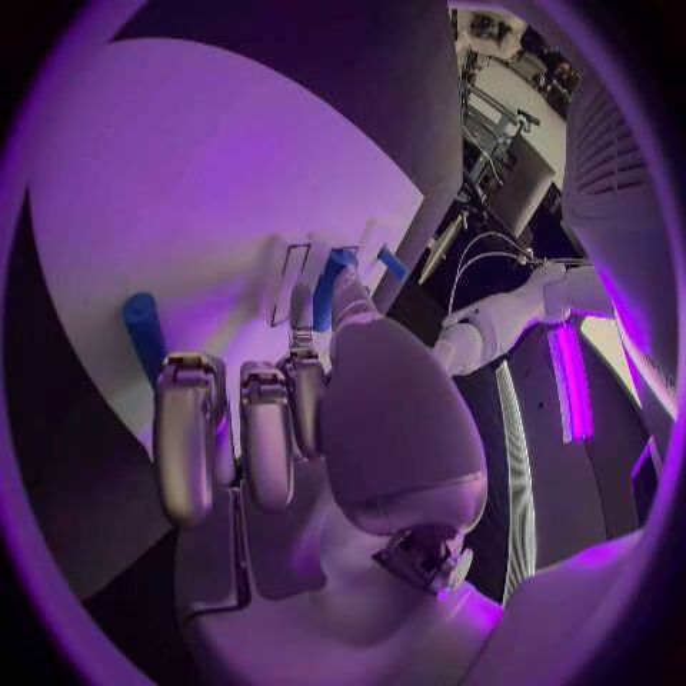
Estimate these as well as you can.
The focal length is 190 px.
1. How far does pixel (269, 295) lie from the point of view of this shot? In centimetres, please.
about 13.1 cm
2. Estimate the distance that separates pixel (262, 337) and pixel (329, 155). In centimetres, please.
about 12.1 cm
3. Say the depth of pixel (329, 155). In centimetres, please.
about 9.4 cm
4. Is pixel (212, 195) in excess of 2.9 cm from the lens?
yep
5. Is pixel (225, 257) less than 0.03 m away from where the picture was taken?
nope
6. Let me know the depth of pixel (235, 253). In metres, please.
about 0.089 m
